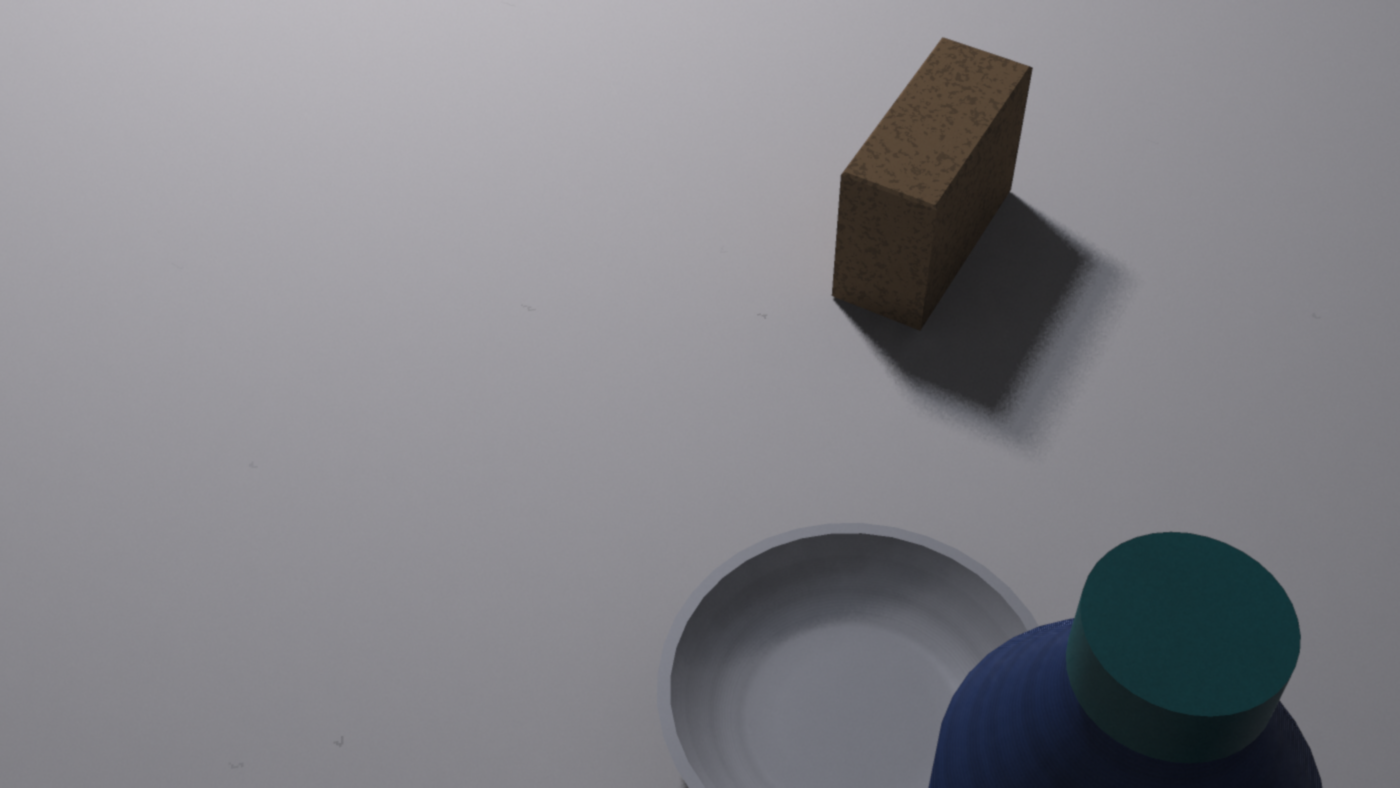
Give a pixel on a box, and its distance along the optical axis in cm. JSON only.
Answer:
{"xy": [929, 182], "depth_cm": 45.2}

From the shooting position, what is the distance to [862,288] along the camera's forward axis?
0.48 m

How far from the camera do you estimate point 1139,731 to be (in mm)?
240

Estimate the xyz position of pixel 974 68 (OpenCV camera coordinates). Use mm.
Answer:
(75, -89, 481)

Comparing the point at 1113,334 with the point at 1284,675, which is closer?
the point at 1284,675

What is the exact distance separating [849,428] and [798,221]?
78 mm

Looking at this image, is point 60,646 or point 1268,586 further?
point 60,646

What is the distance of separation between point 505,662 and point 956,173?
169mm

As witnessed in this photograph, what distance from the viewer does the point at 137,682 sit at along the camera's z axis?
41.3cm

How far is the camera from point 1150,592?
0.805 ft

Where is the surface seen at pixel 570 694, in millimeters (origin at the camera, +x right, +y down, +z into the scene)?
(-30, 70, 411)

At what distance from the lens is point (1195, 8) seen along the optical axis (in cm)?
57.3

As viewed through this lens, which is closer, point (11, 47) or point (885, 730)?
point (885, 730)

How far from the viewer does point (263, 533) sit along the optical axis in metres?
0.44

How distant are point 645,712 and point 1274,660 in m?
0.20

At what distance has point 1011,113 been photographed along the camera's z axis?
1.575 ft

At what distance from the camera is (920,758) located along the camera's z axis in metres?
0.40

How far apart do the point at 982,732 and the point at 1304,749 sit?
51 mm
